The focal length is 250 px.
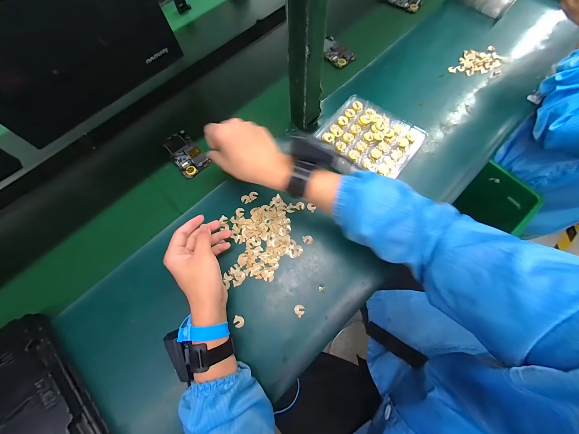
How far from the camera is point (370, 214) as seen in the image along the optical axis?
0.341 metres

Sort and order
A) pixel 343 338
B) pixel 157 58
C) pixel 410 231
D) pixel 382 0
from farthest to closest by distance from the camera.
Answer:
pixel 343 338 > pixel 382 0 > pixel 157 58 > pixel 410 231

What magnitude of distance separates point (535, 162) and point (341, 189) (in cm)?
67.9

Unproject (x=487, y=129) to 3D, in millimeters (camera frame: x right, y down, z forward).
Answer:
(440, -195, 547)

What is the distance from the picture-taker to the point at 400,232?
0.332 metres

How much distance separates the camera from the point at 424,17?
2.221 feet

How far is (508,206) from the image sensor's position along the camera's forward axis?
68.6 centimetres

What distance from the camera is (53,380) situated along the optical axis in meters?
0.349

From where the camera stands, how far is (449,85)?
60.6 cm

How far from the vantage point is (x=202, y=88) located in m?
0.782

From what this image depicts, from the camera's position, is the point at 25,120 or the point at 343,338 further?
the point at 343,338

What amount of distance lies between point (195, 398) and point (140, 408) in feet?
0.452

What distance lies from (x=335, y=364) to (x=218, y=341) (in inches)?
12.78

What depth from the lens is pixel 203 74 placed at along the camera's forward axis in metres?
0.766

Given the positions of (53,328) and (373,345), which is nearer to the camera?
(53,328)

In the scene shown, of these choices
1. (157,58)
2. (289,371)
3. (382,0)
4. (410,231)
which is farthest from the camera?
(382,0)

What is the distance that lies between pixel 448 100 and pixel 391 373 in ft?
2.037

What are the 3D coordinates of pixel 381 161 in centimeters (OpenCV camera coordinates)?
(16.9, -10.2, 45.6)

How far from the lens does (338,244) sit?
1.494 feet

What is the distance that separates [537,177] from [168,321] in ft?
3.018

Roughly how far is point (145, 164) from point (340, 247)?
2.145 feet

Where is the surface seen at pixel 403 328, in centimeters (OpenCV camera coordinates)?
(24.8, 24.3, 53.7)

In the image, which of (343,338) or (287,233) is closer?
(287,233)
